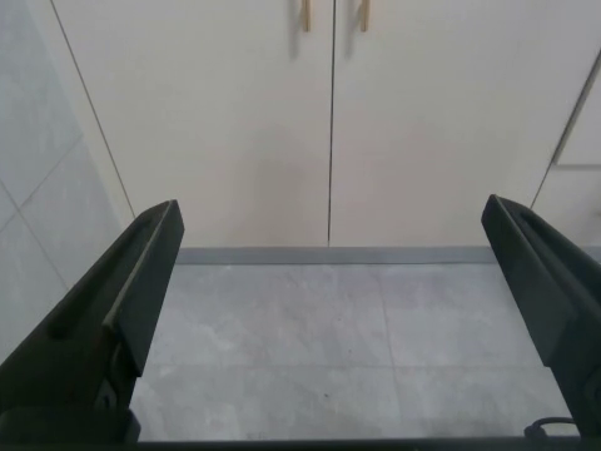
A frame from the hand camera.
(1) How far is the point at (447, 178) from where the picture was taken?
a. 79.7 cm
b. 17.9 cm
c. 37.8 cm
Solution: a
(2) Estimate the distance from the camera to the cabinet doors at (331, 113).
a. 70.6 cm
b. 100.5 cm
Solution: a
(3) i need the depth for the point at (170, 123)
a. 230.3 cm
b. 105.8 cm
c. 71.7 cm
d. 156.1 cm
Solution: c
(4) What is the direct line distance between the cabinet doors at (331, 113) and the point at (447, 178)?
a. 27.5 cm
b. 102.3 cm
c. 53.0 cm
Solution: a
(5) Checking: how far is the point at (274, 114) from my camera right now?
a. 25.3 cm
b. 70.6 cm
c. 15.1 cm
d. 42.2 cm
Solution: b
